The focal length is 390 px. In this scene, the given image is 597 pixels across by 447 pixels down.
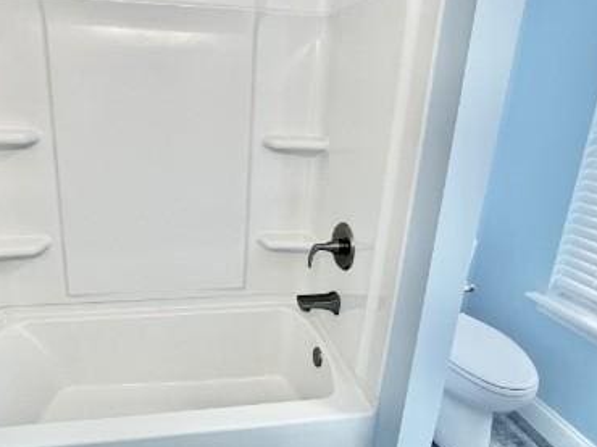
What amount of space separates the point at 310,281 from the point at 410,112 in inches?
35.2

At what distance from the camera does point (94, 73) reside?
1319mm

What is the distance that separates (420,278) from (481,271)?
4.21ft

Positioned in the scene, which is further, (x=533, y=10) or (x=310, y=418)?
(x=533, y=10)

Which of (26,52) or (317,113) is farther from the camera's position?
(317,113)

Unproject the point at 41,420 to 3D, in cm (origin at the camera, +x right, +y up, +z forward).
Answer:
(-99, -75, 139)

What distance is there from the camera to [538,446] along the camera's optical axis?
178 cm

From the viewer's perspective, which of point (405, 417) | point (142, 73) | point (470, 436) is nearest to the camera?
point (405, 417)

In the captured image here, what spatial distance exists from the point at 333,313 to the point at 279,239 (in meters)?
0.41

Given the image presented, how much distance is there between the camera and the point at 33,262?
4.72 ft

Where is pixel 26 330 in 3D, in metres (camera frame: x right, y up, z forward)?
(-1.08, -0.42, 1.41)

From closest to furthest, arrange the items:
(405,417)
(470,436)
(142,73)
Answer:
(405,417)
(142,73)
(470,436)

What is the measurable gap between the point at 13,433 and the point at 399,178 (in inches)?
48.7

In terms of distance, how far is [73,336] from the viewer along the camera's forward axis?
1.50 meters

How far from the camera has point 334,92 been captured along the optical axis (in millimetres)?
1523

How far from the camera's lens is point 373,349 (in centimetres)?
124

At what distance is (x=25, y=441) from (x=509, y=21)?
59.9 inches

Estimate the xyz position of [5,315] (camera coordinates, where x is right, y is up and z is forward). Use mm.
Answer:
(-1183, -369, 1423)

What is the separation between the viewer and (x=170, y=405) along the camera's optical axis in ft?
5.22

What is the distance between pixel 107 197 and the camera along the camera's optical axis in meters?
1.47

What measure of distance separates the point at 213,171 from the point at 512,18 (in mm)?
1093

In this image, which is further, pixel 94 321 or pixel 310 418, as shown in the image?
pixel 94 321

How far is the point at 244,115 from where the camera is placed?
1.54 metres
